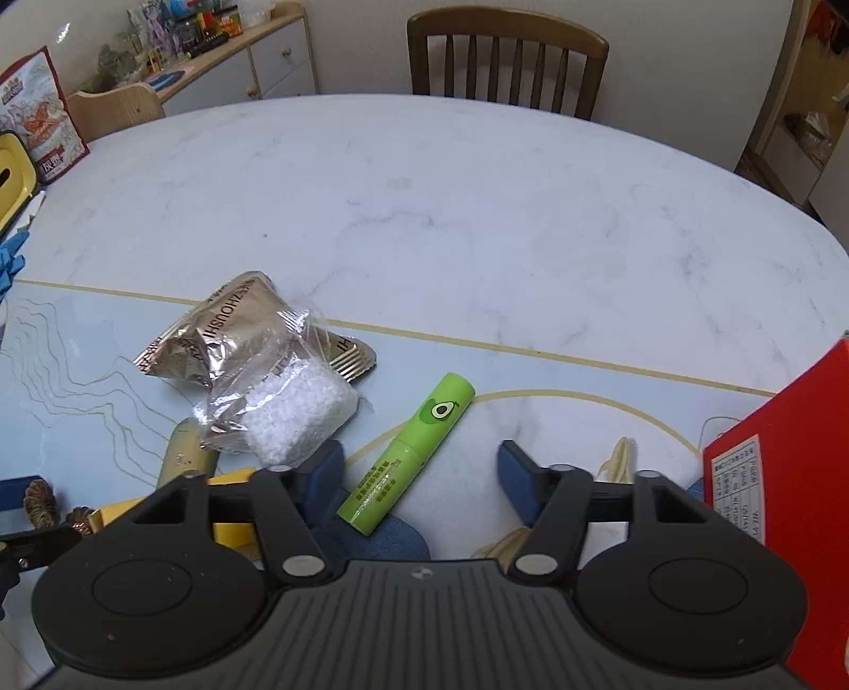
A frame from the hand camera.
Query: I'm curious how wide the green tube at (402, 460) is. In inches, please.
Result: 0.7 in
